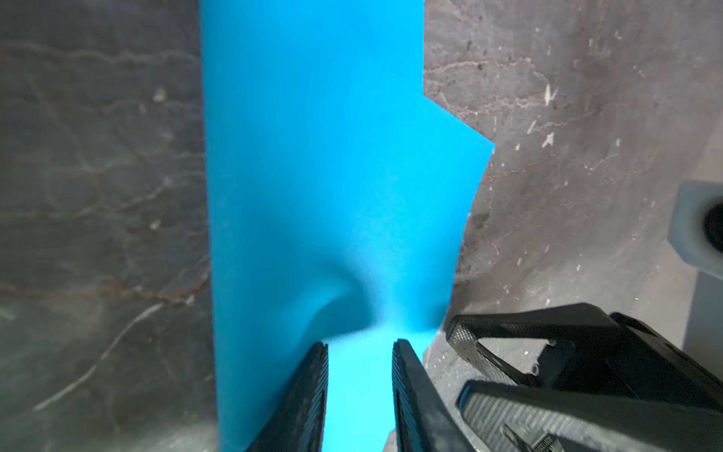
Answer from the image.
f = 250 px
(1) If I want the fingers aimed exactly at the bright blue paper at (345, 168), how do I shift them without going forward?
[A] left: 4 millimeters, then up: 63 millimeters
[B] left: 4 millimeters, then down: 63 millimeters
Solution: [A]
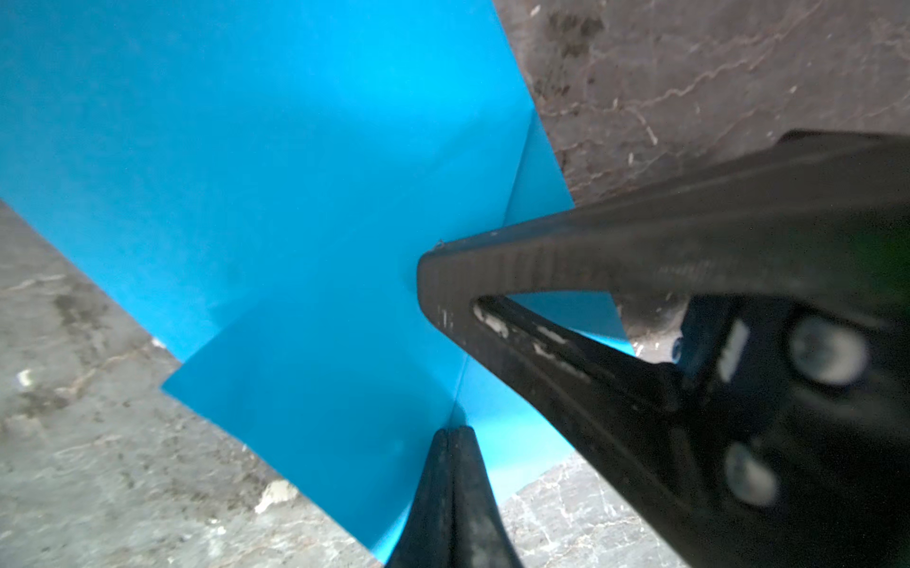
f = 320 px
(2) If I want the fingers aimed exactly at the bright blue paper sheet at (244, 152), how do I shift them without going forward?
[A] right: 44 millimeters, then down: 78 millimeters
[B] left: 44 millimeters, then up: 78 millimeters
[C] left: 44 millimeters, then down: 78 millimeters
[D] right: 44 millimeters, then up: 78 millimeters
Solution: [B]
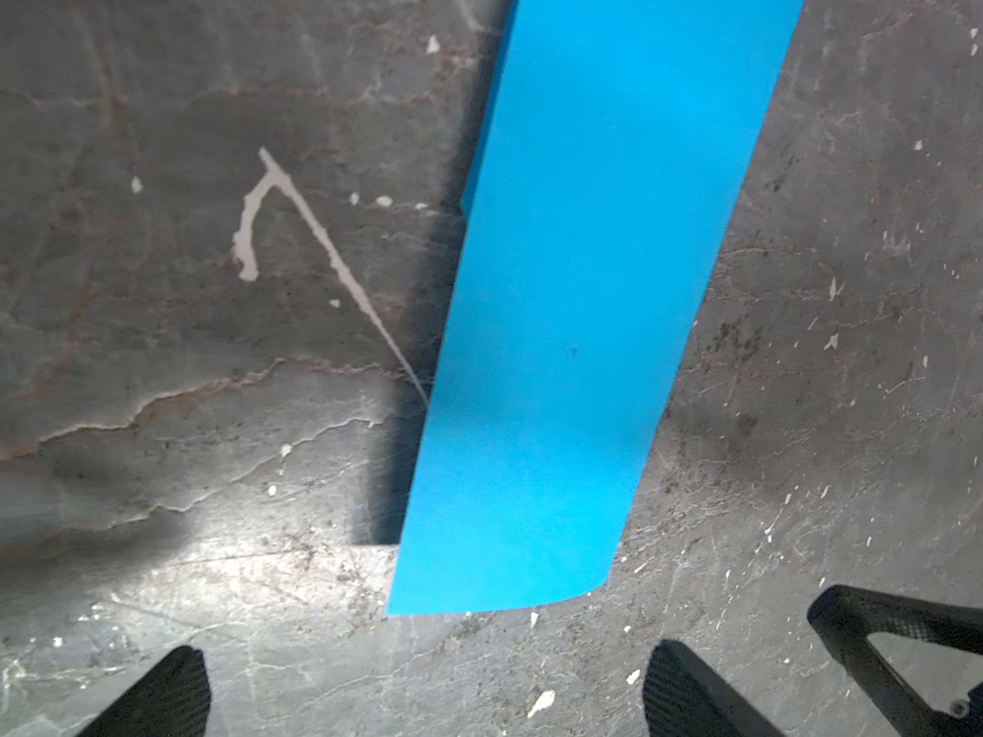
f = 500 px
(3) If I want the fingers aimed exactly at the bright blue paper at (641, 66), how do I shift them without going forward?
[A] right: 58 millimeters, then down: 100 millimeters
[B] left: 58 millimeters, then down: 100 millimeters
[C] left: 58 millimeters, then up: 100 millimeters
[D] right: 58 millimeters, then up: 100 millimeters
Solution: [D]
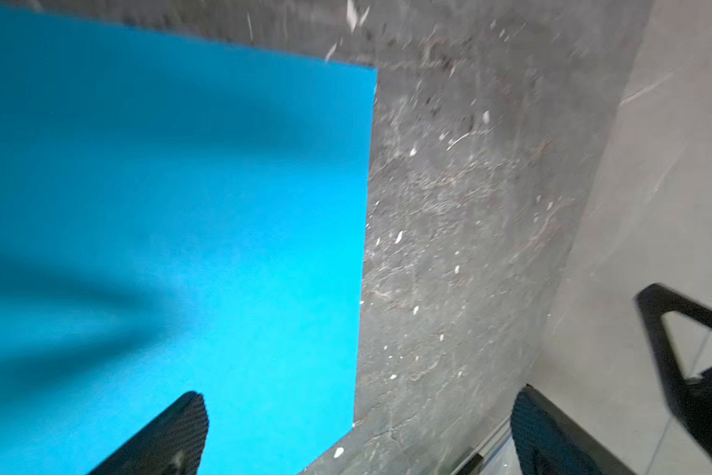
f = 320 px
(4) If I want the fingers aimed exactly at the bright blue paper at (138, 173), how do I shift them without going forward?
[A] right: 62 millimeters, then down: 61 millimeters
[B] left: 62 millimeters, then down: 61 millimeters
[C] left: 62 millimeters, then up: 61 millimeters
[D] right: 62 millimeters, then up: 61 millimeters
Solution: [C]
